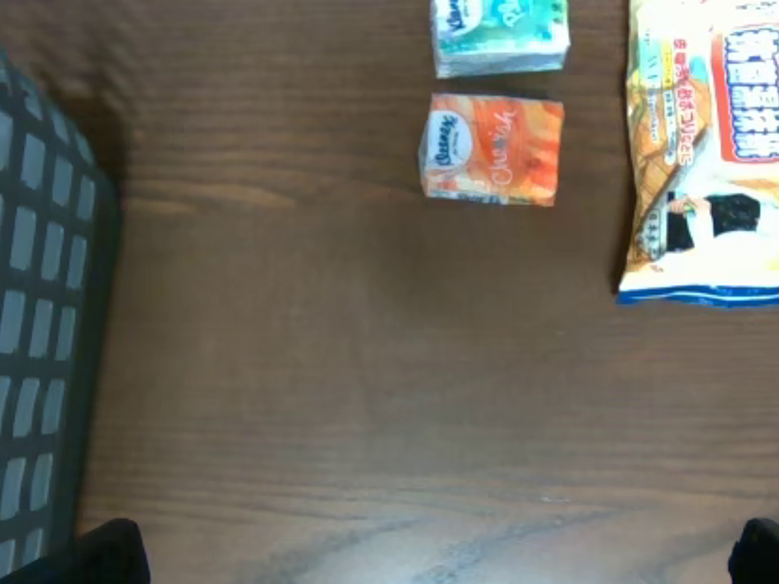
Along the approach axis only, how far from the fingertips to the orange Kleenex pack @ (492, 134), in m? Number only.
0.270
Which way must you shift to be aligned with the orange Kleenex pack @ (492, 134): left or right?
right
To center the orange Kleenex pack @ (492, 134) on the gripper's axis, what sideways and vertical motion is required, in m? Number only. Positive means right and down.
0.032, -0.027
